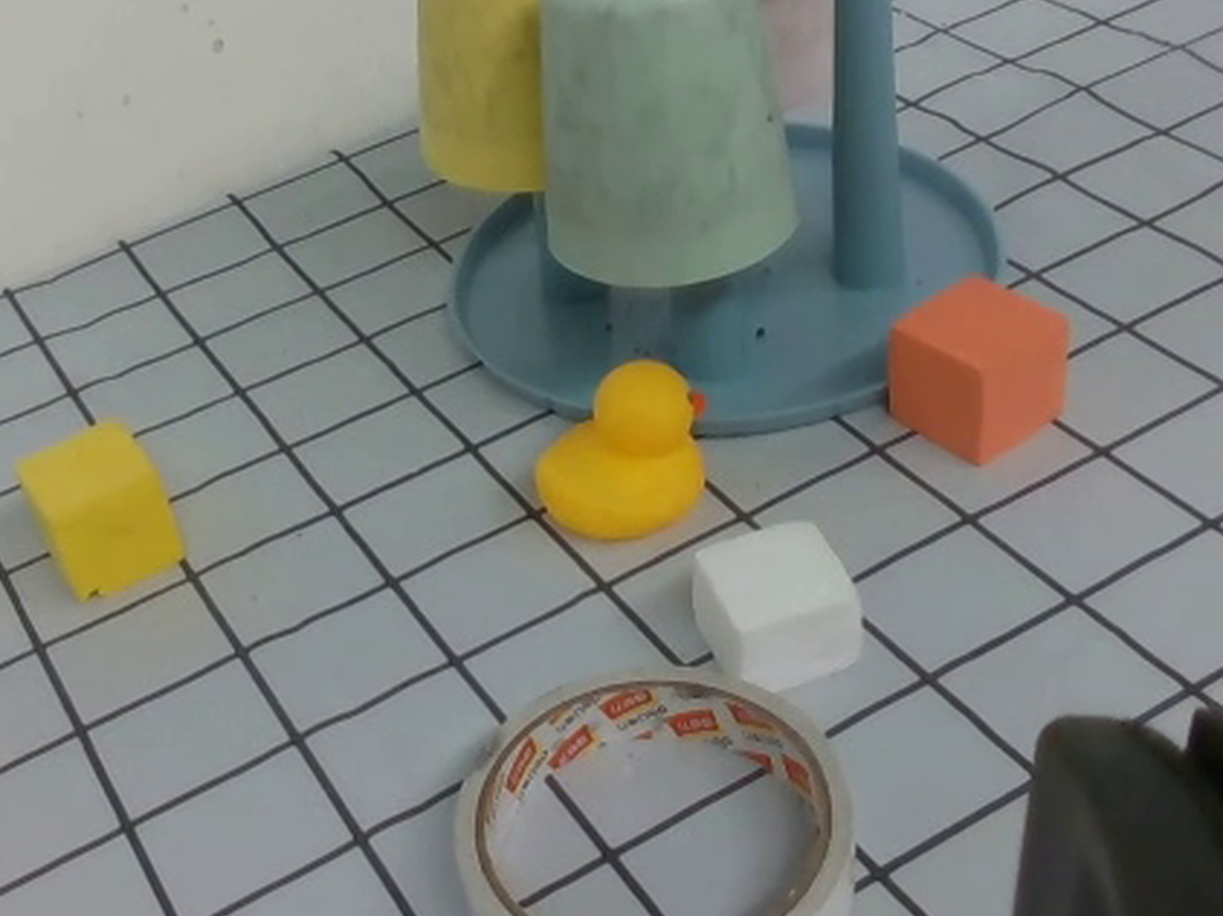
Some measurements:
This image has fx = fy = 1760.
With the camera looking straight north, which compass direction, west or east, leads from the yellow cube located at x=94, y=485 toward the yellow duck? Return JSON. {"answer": "east"}
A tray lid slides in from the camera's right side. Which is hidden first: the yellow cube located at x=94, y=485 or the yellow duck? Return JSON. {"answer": "the yellow duck"}
